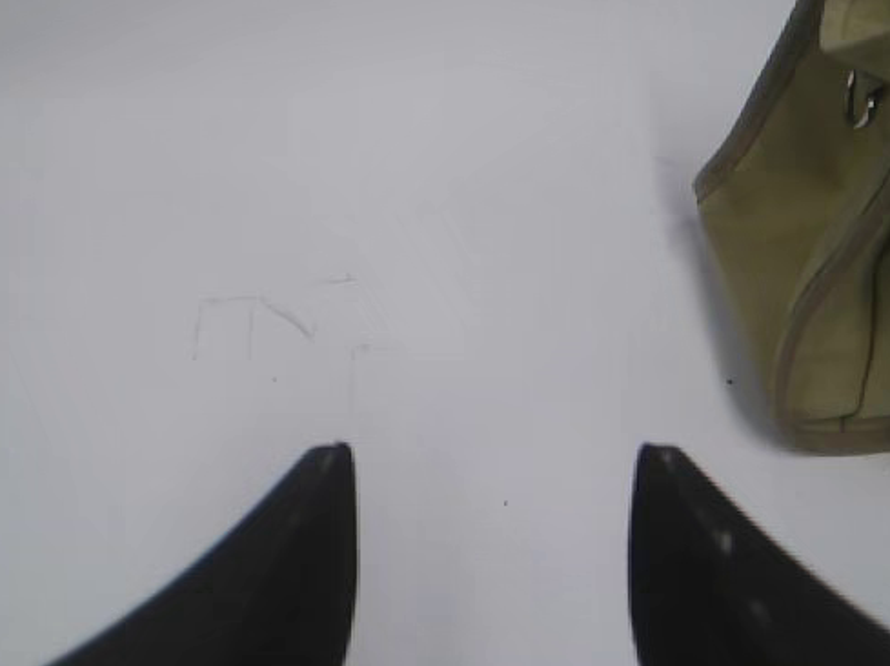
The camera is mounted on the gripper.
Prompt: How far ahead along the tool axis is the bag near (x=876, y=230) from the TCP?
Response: 0.204 m.

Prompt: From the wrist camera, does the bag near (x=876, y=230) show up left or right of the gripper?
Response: Right.

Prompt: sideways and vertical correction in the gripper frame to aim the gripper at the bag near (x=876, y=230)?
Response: 0.137 m right, 0.024 m down.

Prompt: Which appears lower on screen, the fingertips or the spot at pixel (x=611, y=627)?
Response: The spot at pixel (x=611, y=627).

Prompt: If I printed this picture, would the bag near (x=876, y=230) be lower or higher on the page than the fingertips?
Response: Higher.

